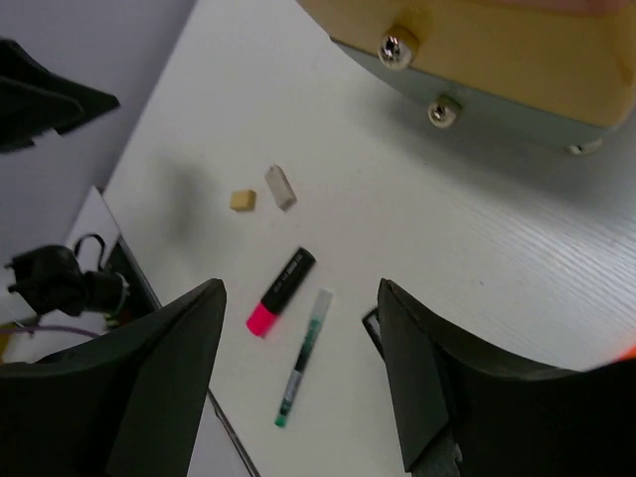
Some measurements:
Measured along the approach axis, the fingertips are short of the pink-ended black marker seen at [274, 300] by 5 inches.
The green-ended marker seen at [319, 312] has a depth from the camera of 15 inches.
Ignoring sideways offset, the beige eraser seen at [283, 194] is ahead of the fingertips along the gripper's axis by 9 inches.
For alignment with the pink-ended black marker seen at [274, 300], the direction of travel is left.
